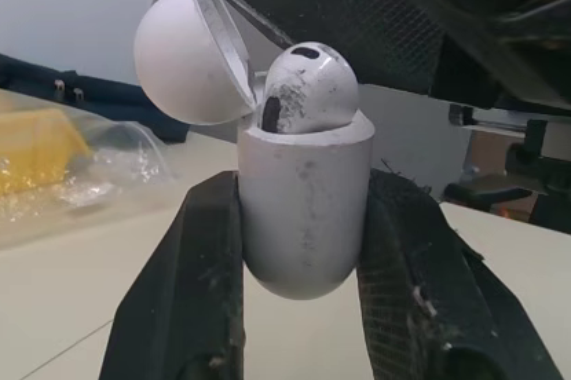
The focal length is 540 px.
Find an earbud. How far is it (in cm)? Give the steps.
Location: (311, 86)
Edges: (264, 88), (357, 88)
Size in the image = 357 − 264 = 93 px
Actual size ≈ 1.3 cm
Distance = focal length × actual size / size in the image = 540 × 1.3 / 93 = 7.5 cm
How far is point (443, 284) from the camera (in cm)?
6.4
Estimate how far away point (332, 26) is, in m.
0.094
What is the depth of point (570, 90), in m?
0.064
